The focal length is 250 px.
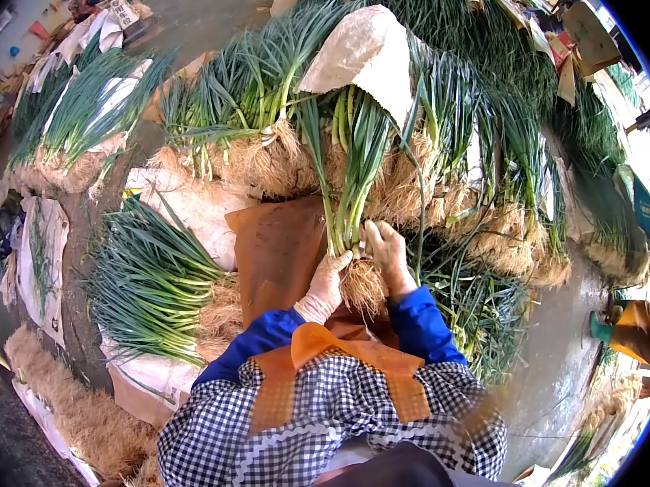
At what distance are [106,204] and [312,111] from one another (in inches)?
48.03

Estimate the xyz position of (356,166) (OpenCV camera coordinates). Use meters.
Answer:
(0.063, -0.151, 0.471)

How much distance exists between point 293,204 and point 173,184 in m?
0.675

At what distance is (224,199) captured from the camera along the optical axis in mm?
856

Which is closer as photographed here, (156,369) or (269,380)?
(269,380)

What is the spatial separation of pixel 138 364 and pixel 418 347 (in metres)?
1.094

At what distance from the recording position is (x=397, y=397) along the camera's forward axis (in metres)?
0.247

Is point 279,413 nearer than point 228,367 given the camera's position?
Yes

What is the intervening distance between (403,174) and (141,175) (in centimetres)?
114.6

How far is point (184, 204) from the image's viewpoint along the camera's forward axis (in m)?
0.883

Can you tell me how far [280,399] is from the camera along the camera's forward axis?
9.12 inches

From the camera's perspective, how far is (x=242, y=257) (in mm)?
575

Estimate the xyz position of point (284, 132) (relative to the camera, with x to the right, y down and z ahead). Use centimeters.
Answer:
(-8.1, -23.5, 48.5)

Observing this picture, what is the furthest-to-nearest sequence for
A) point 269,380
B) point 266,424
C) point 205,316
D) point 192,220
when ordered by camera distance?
point 192,220 → point 205,316 → point 269,380 → point 266,424

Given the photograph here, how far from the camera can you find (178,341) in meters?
0.686

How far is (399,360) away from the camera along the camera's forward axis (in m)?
0.320

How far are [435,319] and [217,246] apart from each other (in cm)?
77.1

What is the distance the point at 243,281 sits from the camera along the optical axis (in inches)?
21.90

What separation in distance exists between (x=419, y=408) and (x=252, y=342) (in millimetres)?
296

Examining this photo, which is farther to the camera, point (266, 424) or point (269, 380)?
point (269, 380)

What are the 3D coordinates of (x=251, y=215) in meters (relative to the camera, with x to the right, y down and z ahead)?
(-0.174, -0.068, 0.573)

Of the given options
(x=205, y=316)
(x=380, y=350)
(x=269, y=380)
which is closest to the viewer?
(x=269, y=380)

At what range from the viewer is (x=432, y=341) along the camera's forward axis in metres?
0.403
